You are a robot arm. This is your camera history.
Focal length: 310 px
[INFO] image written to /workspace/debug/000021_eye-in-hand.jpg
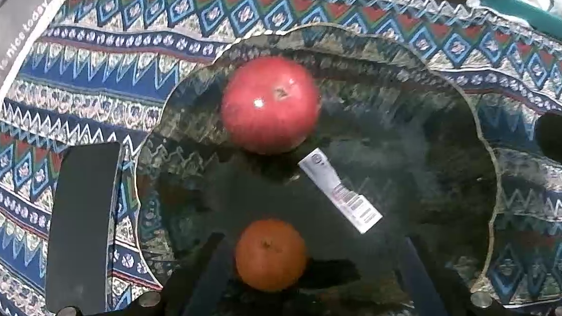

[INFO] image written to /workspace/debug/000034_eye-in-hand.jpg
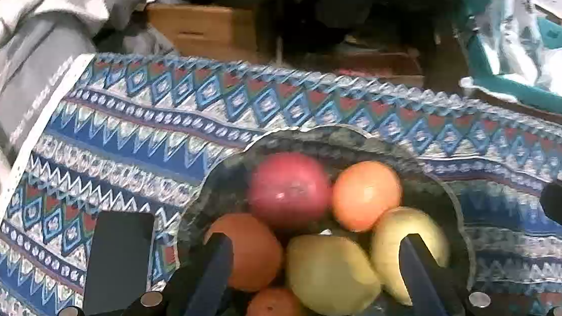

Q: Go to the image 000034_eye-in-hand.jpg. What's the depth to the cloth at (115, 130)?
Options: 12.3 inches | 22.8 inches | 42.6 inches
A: 12.3 inches
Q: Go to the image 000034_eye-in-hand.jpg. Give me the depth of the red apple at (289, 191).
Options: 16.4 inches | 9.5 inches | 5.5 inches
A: 9.5 inches
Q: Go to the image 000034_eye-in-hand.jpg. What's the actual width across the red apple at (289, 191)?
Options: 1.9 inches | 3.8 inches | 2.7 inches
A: 2.7 inches
